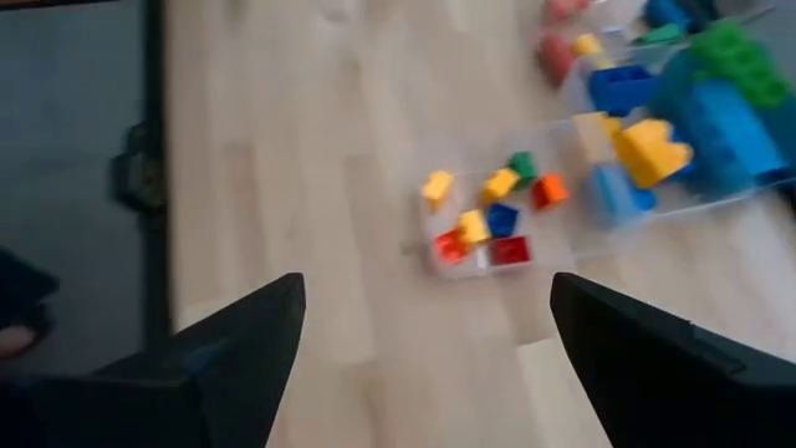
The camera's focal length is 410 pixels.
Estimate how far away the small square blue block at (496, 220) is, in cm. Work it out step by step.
Real size ≈ 3.1 cm
Edges: (486, 217), (515, 225)
Apparent size = √((515 − 486)² + (225 − 217)²) = 30 px
Depth = focal length × real size ÷ apparent size = 410 × 3.1 ÷ 30 = 42.4 cm
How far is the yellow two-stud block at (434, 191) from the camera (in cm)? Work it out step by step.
Real size ≈ 4.0 cm
Edges: (428, 204), (445, 171)
Apparent size = √((445 − 428)² + (204 − 171)²) = 37 px
Depth = focal length × real size ÷ apparent size = 410 × 4.0 ÷ 37 = 44.3 cm
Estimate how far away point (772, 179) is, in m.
0.454
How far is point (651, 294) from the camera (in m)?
0.437
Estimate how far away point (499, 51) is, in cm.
53.8
